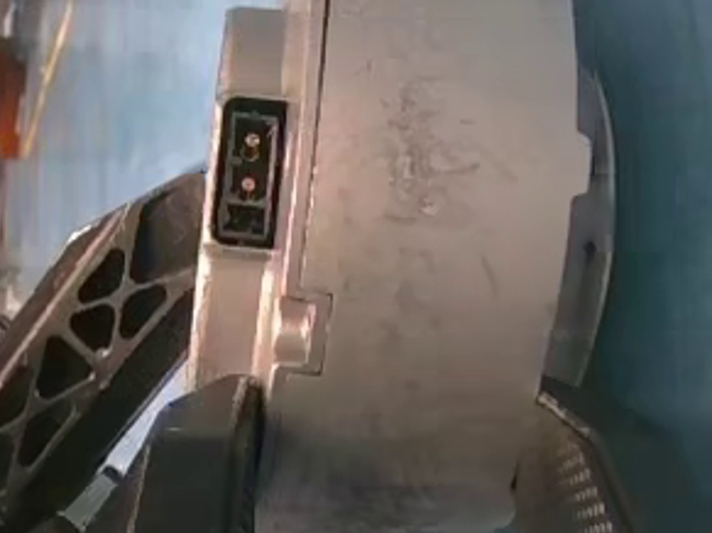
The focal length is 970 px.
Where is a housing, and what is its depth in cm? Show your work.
Location: (417, 194)
Endpoints: (201, 204), (567, 251)
Span in the image = sqrt((567 - 201)**2 + (251 - 204)**2) = 369 px
True span ~ 3.7 cm
Depth = focal length * true span / span in the image = 970 * 3.7 / 369 = 9.7 cm
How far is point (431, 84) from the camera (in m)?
0.091
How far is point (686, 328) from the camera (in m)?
0.108
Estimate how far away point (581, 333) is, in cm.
10.5
